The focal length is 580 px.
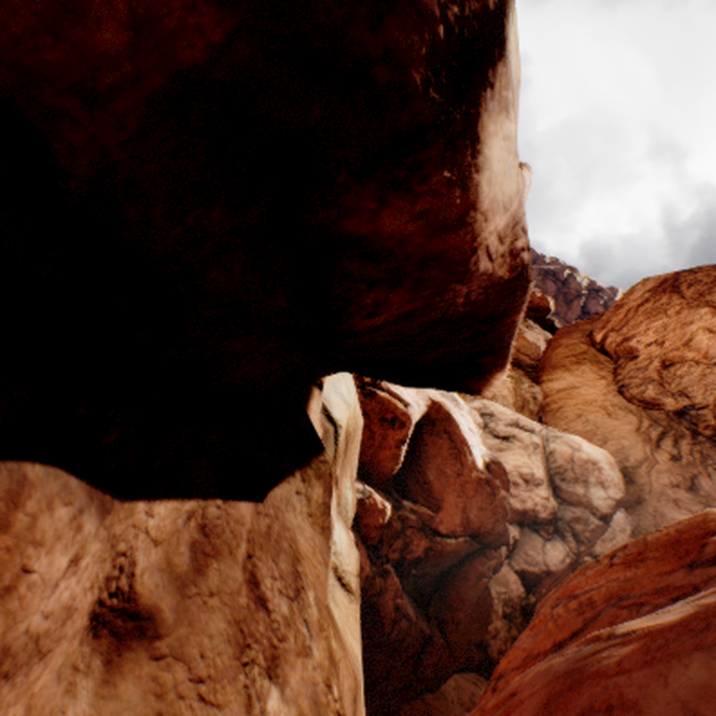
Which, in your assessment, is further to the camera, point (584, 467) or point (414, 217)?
point (584, 467)

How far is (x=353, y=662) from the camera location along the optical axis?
497 cm

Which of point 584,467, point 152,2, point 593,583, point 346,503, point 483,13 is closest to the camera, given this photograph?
point 152,2

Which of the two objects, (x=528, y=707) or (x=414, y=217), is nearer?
(x=414, y=217)

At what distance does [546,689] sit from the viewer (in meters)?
5.23

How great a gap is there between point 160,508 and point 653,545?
1040cm

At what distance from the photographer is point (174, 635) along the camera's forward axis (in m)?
3.24

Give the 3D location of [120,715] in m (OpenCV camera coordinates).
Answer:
(-1.20, 1.79, 2.87)

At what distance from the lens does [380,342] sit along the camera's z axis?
11.0 feet

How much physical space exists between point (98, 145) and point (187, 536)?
244 cm

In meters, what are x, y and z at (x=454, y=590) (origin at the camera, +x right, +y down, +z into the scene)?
(3.66, 8.94, 22.68)

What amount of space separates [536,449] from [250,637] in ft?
104

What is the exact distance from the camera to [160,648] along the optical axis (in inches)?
124

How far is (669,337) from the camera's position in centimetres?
3727

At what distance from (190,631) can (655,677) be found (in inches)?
126

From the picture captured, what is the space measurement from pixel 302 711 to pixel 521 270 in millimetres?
3097

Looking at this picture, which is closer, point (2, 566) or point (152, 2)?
point (152, 2)

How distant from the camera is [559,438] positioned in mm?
34306

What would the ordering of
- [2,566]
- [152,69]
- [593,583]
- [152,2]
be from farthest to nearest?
[593,583] → [2,566] → [152,69] → [152,2]

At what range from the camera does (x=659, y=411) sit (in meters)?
39.4

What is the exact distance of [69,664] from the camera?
8.93ft

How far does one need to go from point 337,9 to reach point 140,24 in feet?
2.11

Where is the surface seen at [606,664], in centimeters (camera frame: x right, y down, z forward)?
(203, 251, 491)
